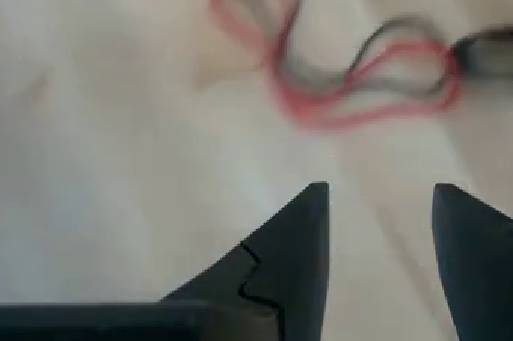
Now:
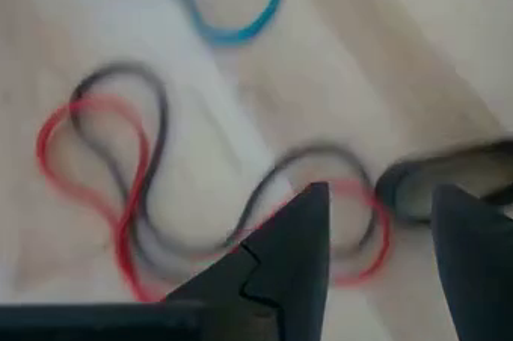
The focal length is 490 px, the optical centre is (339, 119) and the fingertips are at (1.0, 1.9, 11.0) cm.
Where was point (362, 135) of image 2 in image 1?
[440, 13]
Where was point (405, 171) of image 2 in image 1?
[469, 42]
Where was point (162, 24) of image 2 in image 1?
out of view
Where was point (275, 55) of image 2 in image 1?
out of view
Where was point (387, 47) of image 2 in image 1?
out of view
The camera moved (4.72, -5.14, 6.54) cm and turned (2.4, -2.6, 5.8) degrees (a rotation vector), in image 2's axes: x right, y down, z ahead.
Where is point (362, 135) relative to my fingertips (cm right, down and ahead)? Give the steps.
Same point in image 1: (440, 13)
Lens distortion: small
Without the rotation = (440, 13) rotated by (-2.4, 2.6, -5.8) degrees = (452, 23)
Disparity in y = 23 - 135 = -112 px
Pixels from centre = 23 - 119 = -96 px
Depth = (focal length × move down - pixels from centre × move ahead) / disparity = (490 × (-5.14) - (-96) × 6.54) / (-112) = (-2518.6 - (-627.84)) / (-112) = -1890.76 / (-112) = 16.9 cm
Right of the camera = (x - centre x) × depth / focal length = (362 - 339) × 16.9 / 490 = 0.8 cm
Down from the camera = (y - centre y) × depth / focal length = (135 - 119) × 16.9 / 490 = 0.6 cm
Offset = (right, down, depth) - fingertips = (0.8, 0.6, 16.9) - (1.0, 1.9, 11.0) = (-0.2, -1.3, 5.9) cm
Between the fingers? no
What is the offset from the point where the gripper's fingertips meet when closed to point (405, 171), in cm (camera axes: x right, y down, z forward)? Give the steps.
Same point in image 1: (469, 42)
Lens distortion: small
Without the rotation = (469, 42) rotated by (-2.4, 2.6, -5.8) degrees = (485, 48)
Disparity in y = 48 - 171 = -123 px
Pixels from centre = 48 - 119 = -71 px
Depth = (focal length × move down - pixels from centre × move ahead) / disparity = (490 × (-5.14) - (-71) × 6.54) / (-123) = (-2518.6 - (-464.34)) / (-123) = -2054.26 / (-123) = 16.7 cm
Right of the camera = (x - centre x) × depth / focal length = (405 - 339) × 16.7 / 490 = 2.2 cm
Down from the camera = (y - centre y) × depth / focal length = (171 - 119) × 16.7 / 490 = 1.8 cm
Offset = (right, down, depth) - fingertips = (2.2, 1.8, 16.7) - (1.0, 1.9, 11.0) = (1.2, -0.1, 5.7) cm
Between the fingers? no
